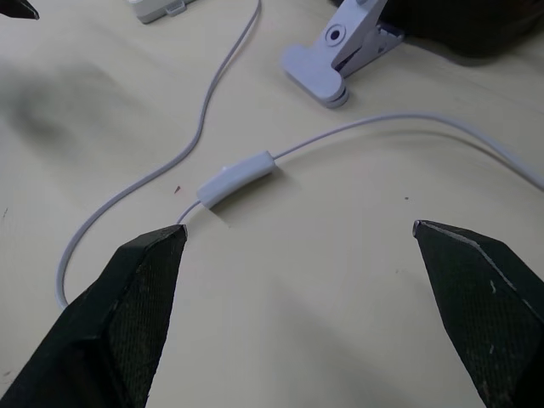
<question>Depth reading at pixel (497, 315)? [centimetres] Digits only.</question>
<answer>6.5</answer>
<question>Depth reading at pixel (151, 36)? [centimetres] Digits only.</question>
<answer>36.9</answer>
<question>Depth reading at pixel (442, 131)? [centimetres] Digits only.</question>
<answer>24.1</answer>
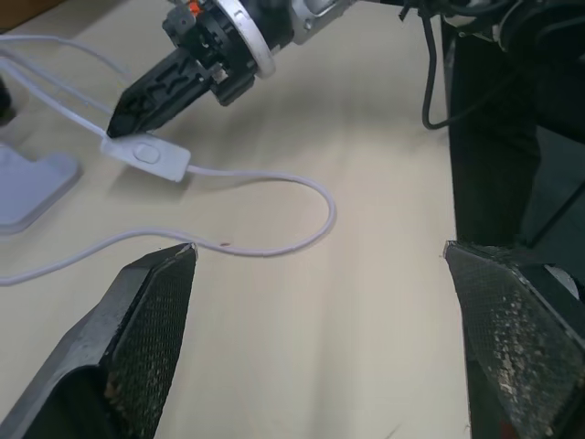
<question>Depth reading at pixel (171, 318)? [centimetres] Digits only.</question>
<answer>8.2</answer>
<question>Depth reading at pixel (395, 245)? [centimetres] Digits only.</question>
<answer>25.5</answer>
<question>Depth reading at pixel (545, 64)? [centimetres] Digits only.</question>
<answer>26.1</answer>
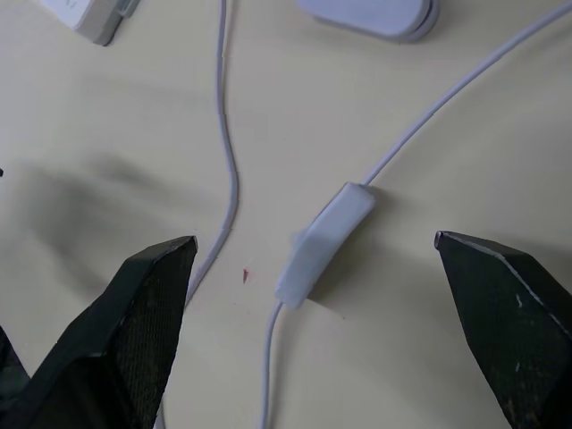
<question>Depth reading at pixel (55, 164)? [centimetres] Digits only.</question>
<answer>31.9</answer>
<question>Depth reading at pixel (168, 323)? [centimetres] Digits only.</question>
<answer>8.0</answer>
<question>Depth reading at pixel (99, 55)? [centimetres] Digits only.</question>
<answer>30.8</answer>
